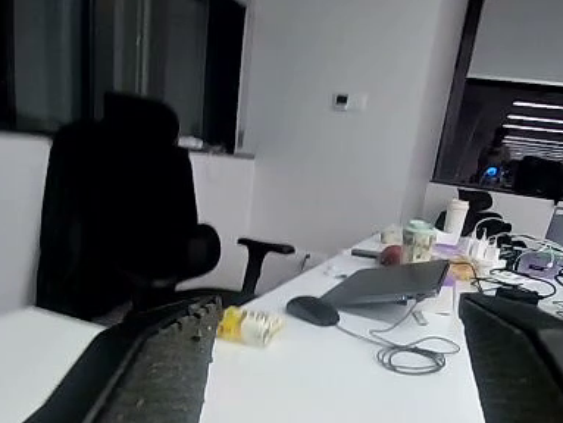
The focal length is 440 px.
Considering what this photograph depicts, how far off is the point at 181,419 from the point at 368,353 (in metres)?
0.610

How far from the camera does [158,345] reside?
7.2cm

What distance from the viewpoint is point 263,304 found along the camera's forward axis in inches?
31.61

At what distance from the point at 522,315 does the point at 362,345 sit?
2.061 ft

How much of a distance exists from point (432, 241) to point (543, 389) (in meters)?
1.041

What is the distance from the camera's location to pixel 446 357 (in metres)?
0.656

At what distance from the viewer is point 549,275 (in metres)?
1.237

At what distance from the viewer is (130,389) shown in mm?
63

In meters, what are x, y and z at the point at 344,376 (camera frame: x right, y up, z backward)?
(0.084, -0.220, -0.565)

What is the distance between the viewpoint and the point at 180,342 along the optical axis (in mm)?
79

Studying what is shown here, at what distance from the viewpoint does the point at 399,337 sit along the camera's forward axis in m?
0.719

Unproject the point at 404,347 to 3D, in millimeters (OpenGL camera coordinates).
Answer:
(196, -216, -672)

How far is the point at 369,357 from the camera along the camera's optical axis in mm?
631

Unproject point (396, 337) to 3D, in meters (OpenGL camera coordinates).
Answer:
(0.194, -0.212, -0.718)

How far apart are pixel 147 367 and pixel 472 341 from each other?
0.062m

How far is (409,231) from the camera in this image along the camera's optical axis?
1.051 m
